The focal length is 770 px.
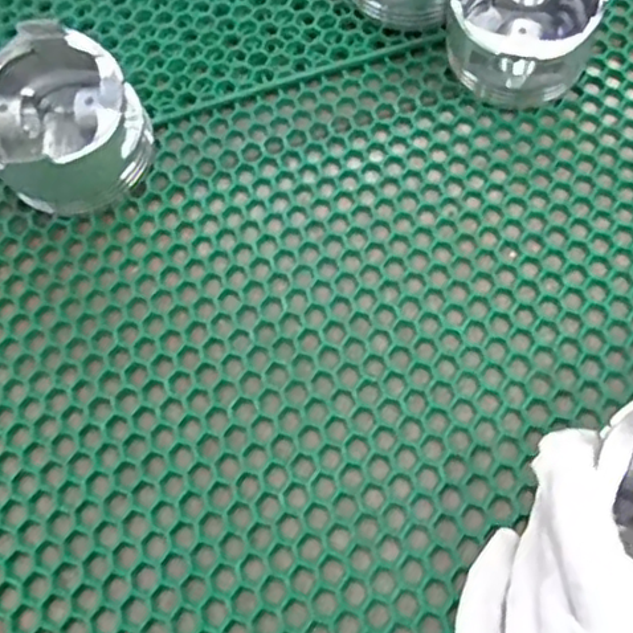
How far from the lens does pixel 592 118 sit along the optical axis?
369 millimetres

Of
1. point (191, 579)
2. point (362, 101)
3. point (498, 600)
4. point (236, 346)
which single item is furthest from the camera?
point (362, 101)

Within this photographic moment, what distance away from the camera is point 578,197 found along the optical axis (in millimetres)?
355

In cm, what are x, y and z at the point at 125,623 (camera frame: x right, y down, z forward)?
(-7.2, 11.6, 31.8)

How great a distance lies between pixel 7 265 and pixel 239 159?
12.0cm

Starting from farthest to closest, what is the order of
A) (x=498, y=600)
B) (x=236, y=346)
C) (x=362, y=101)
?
(x=362, y=101) → (x=236, y=346) → (x=498, y=600)

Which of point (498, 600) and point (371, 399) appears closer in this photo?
point (498, 600)

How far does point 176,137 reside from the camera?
15.49 inches

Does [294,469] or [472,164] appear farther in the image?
[472,164]

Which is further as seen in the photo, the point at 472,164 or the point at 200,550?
the point at 472,164

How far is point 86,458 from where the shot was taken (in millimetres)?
343

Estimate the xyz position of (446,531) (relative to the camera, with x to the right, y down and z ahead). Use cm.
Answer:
(5.2, 8.4, 31.2)

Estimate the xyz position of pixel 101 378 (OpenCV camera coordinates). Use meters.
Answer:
(-0.094, 0.026, 0.356)

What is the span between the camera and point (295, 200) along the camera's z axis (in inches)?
14.71

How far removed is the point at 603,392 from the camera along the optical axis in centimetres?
32.1

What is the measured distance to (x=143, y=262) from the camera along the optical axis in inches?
14.72

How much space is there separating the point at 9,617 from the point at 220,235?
0.580 ft

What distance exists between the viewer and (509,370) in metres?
0.331

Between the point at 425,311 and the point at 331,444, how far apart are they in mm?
71

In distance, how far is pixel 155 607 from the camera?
318 mm

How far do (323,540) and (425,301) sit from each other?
11.0cm

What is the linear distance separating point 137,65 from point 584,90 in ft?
0.771

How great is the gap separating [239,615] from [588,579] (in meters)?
0.138
